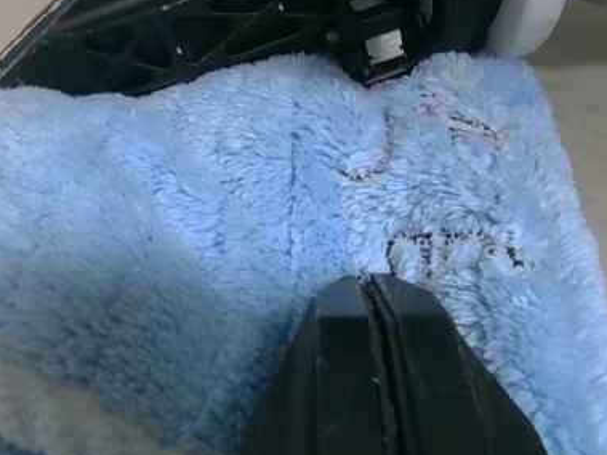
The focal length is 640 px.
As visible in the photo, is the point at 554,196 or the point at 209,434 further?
the point at 554,196

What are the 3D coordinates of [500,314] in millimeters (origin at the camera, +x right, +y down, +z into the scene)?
(29, 13, 93)

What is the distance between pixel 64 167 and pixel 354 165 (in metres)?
0.049

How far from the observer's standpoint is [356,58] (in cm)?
12.6

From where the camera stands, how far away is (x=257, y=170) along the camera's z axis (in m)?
0.110

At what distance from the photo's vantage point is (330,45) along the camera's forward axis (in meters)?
0.130

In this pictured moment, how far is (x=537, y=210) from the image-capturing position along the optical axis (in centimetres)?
10.9

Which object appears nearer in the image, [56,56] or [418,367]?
[418,367]

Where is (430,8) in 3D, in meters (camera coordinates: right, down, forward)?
(0.024, -0.042, 0.121)

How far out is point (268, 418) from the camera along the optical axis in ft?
0.230

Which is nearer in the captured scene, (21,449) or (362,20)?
(21,449)

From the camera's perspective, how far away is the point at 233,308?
3.55 inches

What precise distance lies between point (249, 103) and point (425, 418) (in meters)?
0.073

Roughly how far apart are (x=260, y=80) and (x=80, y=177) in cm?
4.0

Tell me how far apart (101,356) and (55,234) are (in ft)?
0.065

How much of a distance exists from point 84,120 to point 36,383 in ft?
0.160

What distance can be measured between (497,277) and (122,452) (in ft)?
0.197

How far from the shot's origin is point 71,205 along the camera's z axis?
9.2cm

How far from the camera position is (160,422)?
0.076 metres

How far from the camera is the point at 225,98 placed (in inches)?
4.67

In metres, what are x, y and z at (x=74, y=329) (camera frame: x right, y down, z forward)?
(-0.029, 0.013, 0.080)
